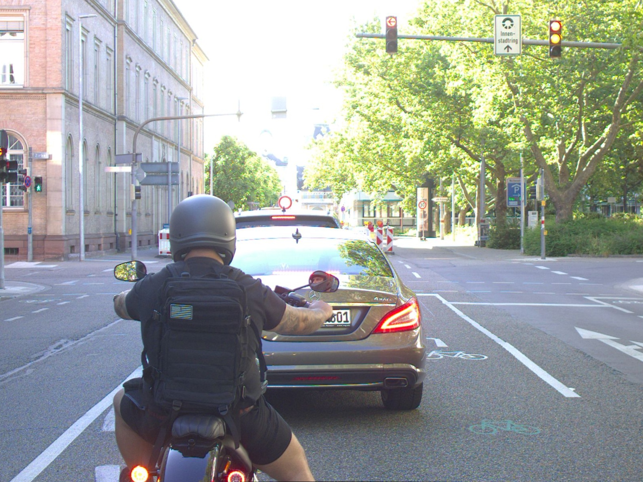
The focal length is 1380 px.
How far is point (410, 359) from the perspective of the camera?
973 cm

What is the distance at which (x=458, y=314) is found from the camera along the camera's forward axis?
21618 millimetres

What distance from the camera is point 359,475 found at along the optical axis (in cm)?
819

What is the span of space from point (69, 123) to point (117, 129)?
32.0 ft

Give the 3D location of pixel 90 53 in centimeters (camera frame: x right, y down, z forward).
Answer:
(-865, -697, 5157)

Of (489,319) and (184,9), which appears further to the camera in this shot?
(184,9)

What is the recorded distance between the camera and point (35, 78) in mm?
48845

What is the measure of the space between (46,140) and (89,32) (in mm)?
5295

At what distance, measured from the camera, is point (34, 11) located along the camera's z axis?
159ft

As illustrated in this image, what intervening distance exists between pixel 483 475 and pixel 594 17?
42.9m

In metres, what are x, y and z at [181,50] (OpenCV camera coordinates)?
(-8.06, -10.95, 79.59)

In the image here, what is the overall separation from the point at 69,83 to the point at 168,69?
24.4 meters

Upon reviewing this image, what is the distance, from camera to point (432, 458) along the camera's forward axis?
350 inches

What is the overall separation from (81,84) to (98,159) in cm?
407

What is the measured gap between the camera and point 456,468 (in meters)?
8.42

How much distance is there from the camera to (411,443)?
9347 millimetres

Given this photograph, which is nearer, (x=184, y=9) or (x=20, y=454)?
(x=20, y=454)

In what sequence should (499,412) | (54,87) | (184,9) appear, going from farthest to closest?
(184,9) → (54,87) → (499,412)

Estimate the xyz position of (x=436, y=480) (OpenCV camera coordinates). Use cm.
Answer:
(68, 140, 810)

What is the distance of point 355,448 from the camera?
30.0ft

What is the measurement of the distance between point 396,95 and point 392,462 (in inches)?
2676

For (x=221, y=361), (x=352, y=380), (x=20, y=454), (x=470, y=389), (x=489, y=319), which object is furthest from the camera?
(x=489, y=319)

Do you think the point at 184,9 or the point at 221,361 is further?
the point at 184,9
